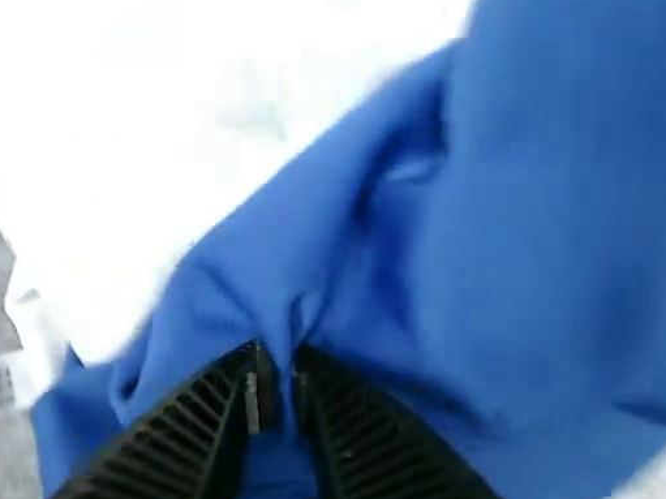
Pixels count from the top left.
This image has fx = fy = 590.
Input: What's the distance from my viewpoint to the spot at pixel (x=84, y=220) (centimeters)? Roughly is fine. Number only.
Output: 15
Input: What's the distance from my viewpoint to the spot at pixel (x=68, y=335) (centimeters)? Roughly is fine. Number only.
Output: 16
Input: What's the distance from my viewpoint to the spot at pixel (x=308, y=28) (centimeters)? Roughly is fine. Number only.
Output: 15
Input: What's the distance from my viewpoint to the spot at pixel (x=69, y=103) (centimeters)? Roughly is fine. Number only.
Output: 15
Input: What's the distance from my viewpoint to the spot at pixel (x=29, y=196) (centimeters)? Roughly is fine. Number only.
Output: 15
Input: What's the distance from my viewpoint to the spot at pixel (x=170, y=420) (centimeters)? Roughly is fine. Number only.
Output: 10
